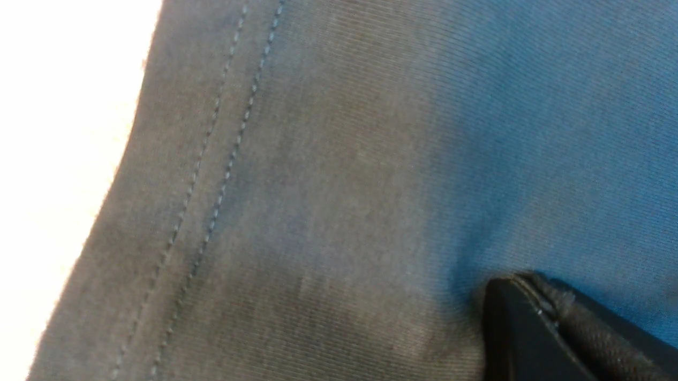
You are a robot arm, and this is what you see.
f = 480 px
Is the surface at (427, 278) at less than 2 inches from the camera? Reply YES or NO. NO.
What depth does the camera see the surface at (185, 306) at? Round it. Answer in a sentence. The surface at (185, 306) lies at roughly 4 inches from the camera.
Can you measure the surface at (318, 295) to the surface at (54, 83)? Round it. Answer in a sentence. The vector from the surface at (318, 295) to the surface at (54, 83) has a length of 3 inches.
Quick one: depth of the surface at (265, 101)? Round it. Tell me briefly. The depth of the surface at (265, 101) is 4 inches.
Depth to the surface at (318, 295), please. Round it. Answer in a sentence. The camera is separated from the surface at (318, 295) by 4 inches.
